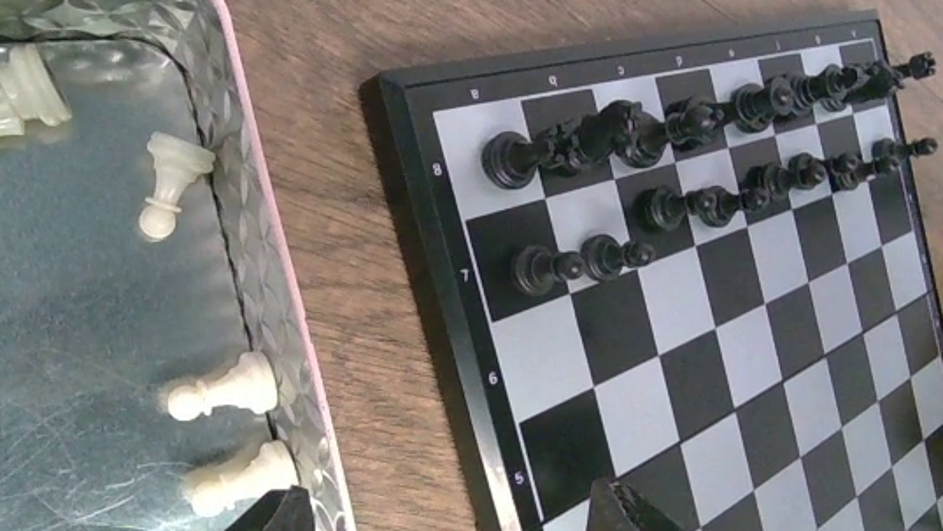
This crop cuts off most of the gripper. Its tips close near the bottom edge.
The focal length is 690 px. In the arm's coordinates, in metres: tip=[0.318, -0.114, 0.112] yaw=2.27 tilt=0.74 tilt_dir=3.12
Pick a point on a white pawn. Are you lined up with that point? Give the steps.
White pawn: pixel (183, 162)
Where the gripper would land if lowered vertically: (282, 453)
Error right in the picture: about -0.023 m
Error up in the picture: about 0.069 m
Picture right, in the arm's axes = (cos(yaw), sin(yaw)) = (cos(2.27), sin(2.27)) = (-0.644, 0.765)
Picture up, in the arm's axes = (-sin(yaw), cos(yaw)) = (-0.765, -0.644)
Move = error right * picture right + error up * picture up = -0.023 * (-0.644, 0.765) + 0.069 * (-0.765, -0.644) = (-0.038, -0.062) m
New position = tip + move = (0.318, -0.114) + (-0.038, -0.062) = (0.280, -0.176) m
Length of the move = sqrt((-0.038)^2 + (-0.062)^2) = 0.073 m
Lined up (within 0.02 m)? 0.073 >= 0.02, so no
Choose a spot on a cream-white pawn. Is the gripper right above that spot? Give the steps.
Cream-white pawn: pixel (244, 477)
Where the gripper would land if lowered vertically: (282, 453)
Error right in the picture: about -0.006 m
Error up in the picture: about -0.007 m
Picture right, in the arm's axes = (cos(yaw), sin(yaw)) = (cos(2.27), sin(2.27)) = (-0.644, 0.765)
Picture up, in the arm's axes = (-sin(yaw), cos(yaw)) = (-0.765, -0.644)
Move = error right * picture right + error up * picture up = -0.006 * (-0.644, 0.765) + (-0.007) * (-0.765, -0.644) = (0.009, 0.000) m
New position = tip + move = (0.318, -0.114) + (0.009, 0.000) = (0.327, -0.114) m
Length of the move = sqrt(0.009^2 + 0.000^2) = 0.009 m
Lined up (within 0.02 m)? 0.009 < 0.02, so yes
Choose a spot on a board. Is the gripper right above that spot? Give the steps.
Board: pixel (759, 375)
Where the gripper would land if lowered vertically: (282, 453)
Error right in the picture: about 0.192 m
Error up in the picture: about 0.012 m
Picture right, in the arm's axes = (cos(yaw), sin(yaw)) = (cos(2.27), sin(2.27)) = (-0.644, 0.765)
Picture up, in the arm's axes = (-sin(yaw), cos(yaw)) = (-0.765, -0.644)
Move = error right * picture right + error up * picture up = 0.192 * (-0.644, 0.765) + 0.012 * (-0.765, -0.644) = (-0.133, 0.139) m
New position = tip + move = (0.318, -0.114) + (-0.133, 0.139) = (0.185, 0.025) m
Length of the move = sqrt((-0.133)^2 + 0.139^2) = 0.192 m
Lined up (within 0.02 m)? 0.192 >= 0.02, so no
